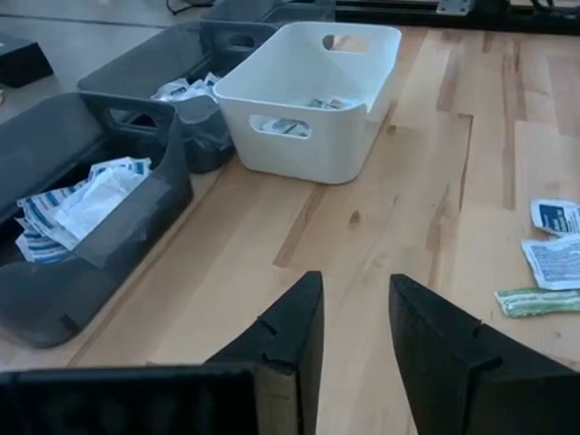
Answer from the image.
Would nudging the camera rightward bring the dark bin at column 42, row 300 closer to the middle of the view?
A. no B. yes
A.
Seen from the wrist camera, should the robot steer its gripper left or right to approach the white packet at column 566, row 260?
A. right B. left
A.
